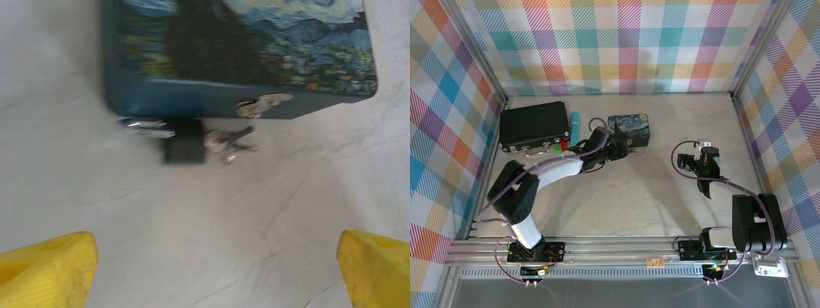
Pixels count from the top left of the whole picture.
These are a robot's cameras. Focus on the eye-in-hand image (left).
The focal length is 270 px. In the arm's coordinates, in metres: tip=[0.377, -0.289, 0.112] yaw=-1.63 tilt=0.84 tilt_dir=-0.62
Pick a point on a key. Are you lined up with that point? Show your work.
Key: pixel (229, 141)
Where the gripper would land if it went straight down: (144, 228)
Offset right in the image ≈ 0.061 m
Offset up in the image ≈ 0.063 m
Image right, in the arm's axes = (cos(yaw), sin(yaw)) = (cos(-1.63), sin(-1.63)) = (-0.059, -0.998)
Image up, in the arm's axes = (-sin(yaw), cos(yaw)) = (0.998, -0.059)
Move = offset right × image right + offset up × image up = 0.061 × (-0.059, -0.998) + 0.063 × (0.998, -0.059) = (0.059, -0.065) m
Target = tip + move = (0.377, -0.289) + (0.059, -0.065) = (0.436, -0.354) m
Length of the move = √(0.059² + (-0.065)²) = 0.088 m
Lined up (within 0.02 m)? 0.088 ≥ 0.02, so no
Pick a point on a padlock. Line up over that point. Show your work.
Padlock: pixel (182, 149)
Where the gripper would land if it went straight down: (144, 228)
Offset right in the image ≈ 0.018 m
Offset up in the image ≈ 0.050 m
Image right, in the arm's axes = (cos(yaw), sin(yaw)) = (cos(-1.63), sin(-1.63)) = (-0.059, -0.998)
Image up, in the arm's axes = (-sin(yaw), cos(yaw)) = (0.998, -0.059)
Move = offset right × image right + offset up × image up = 0.018 × (-0.059, -0.998) + 0.050 × (0.998, -0.059) = (0.049, -0.021) m
Target = tip + move = (0.377, -0.289) + (0.049, -0.021) = (0.426, -0.310) m
Length of the move = √(0.049² + (-0.021)²) = 0.053 m
Lined up before moving (within 0.02 m)? 0.053 ≥ 0.02, so no
